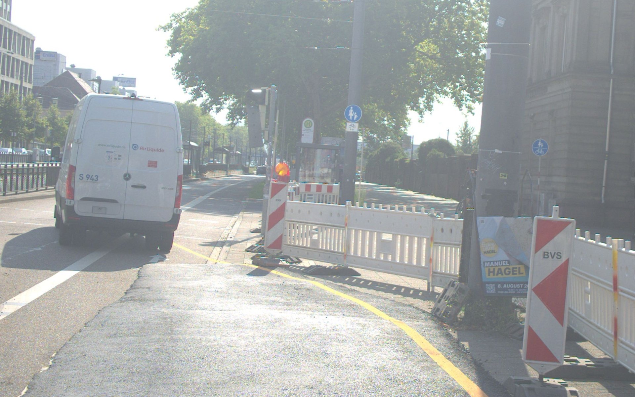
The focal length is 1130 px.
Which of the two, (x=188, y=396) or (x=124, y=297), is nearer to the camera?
(x=188, y=396)

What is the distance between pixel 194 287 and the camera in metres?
14.3

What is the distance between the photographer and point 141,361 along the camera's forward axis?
904 cm

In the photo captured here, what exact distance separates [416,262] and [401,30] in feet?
149

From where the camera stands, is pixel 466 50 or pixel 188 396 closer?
pixel 188 396

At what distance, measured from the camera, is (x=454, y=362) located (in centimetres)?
918

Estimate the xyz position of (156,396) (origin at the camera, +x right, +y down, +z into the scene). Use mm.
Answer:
(-1090, 1373, 7761)

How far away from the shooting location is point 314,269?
18257mm

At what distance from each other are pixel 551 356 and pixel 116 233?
12.8 meters

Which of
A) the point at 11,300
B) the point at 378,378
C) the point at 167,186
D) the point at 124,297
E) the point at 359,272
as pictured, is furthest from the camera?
the point at 167,186

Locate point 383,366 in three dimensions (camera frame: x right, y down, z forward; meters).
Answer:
(0.54, 1.33, 8.87)

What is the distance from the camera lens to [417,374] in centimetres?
850

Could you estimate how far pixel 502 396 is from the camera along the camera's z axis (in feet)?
26.2

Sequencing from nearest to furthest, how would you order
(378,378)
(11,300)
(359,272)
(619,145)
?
(378,378) → (11,300) → (359,272) → (619,145)

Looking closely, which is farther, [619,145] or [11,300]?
[619,145]

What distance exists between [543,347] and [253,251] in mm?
13964

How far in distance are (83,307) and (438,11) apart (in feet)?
148

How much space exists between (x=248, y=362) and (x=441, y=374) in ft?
5.00

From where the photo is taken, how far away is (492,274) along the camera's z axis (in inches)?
453

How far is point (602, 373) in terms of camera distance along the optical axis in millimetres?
8981

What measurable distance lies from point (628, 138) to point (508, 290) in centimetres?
3001

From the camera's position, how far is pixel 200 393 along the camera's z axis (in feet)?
25.7

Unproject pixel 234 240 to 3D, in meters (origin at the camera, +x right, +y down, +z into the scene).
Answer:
(-1.76, 1.00, 24.63)
